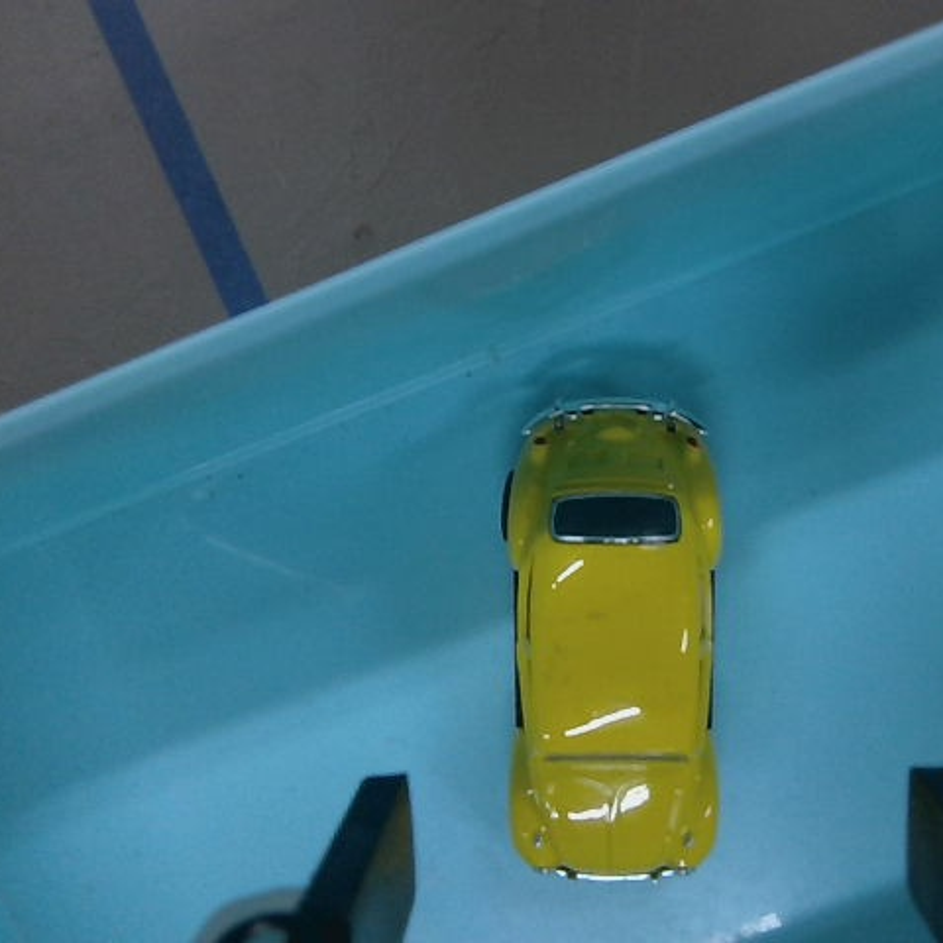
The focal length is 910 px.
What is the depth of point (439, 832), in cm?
22.9
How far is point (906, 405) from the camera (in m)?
0.214
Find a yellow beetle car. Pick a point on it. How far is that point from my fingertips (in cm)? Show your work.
Where the fingertips would meet: pixel (654, 800), depth ≈ 16.0 cm
Yellow beetle car: pixel (611, 521), depth ≈ 18.0 cm
Ahead = object depth - fingertip depth = 18.0 - 16.0 = 2.0 cm
Right of the fingertips ≈ -0.7 cm
Down from the fingertips ≈ -4.8 cm
Straight-line distance = √(ahead² + right² + down²) = √(2.0² + (-0.7)² + (-4.8)²) = 5.2 cm
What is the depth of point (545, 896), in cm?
23.1
